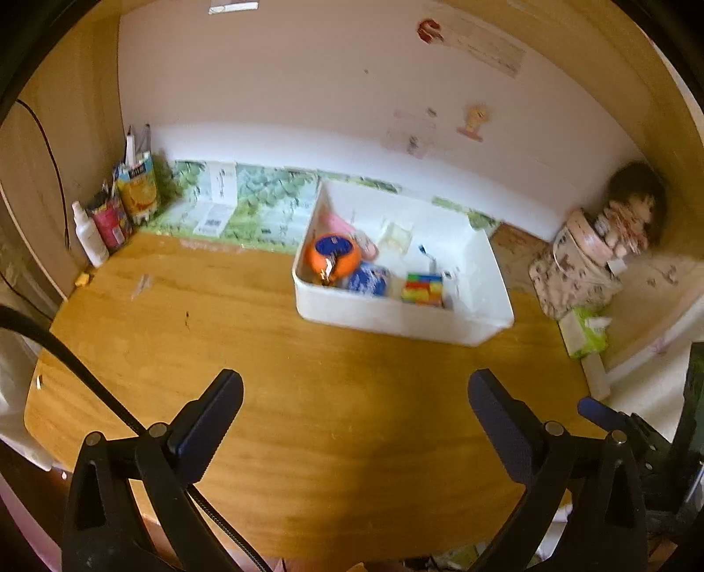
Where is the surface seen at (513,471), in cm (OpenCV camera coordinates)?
(5.3, 5.8, 6.2)

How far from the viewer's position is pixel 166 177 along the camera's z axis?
41.8 cm

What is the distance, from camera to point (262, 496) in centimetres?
22.4

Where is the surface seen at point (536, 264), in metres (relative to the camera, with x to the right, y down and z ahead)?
(0.443, -0.071, 0.541)

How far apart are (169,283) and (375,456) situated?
1.266 ft

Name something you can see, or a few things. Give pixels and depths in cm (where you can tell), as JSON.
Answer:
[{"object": "green tissue pack", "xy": [588, 335]}, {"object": "red can", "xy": [110, 222]}, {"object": "orange tape measure", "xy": [337, 260], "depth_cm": 35.7}, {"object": "patterned fabric bag", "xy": [572, 269], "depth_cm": 41.5}, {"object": "doll", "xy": [634, 211]}, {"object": "green leaf-patterned mat", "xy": [264, 207], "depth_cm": 48.7}]

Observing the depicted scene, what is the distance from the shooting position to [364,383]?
334mm

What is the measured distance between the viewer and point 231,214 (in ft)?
1.526

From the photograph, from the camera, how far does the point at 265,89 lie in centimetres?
30.9

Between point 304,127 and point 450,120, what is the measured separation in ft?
0.757

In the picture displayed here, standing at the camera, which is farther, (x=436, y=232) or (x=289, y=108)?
(x=436, y=232)

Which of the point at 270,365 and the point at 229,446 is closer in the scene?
the point at 229,446

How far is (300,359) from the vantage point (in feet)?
1.102

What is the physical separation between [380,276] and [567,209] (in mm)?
451

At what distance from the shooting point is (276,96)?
32.0 cm

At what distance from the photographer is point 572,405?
0.368 m

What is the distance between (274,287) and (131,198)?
0.335m

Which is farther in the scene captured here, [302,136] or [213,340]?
[302,136]
